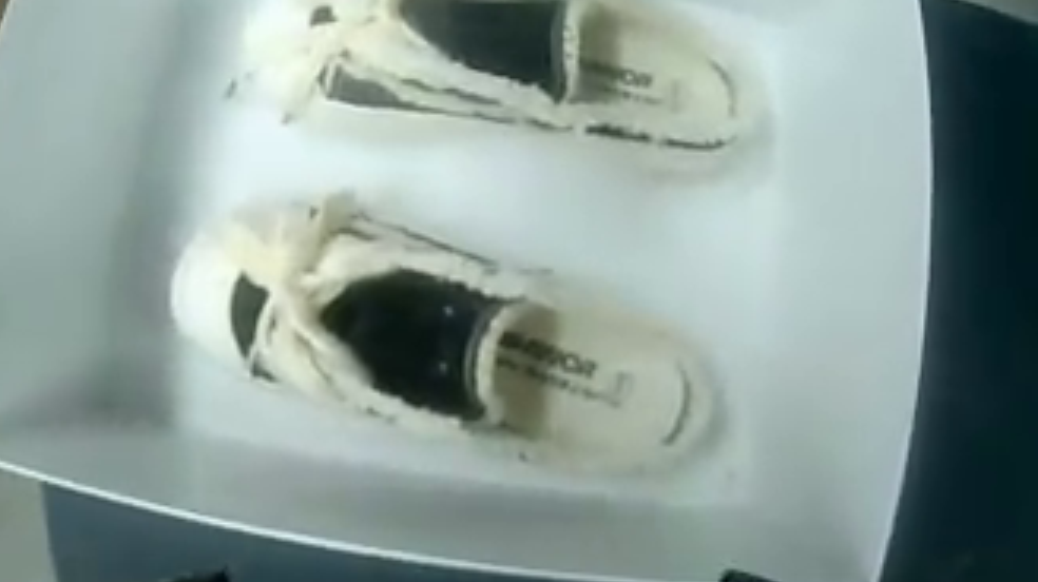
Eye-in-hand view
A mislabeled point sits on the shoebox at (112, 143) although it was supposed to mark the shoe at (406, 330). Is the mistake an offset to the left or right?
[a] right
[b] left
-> b
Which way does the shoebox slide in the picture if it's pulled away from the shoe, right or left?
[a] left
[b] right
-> a
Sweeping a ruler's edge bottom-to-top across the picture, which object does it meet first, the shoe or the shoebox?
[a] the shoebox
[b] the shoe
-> b
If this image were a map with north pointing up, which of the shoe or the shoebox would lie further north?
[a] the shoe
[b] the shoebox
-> b
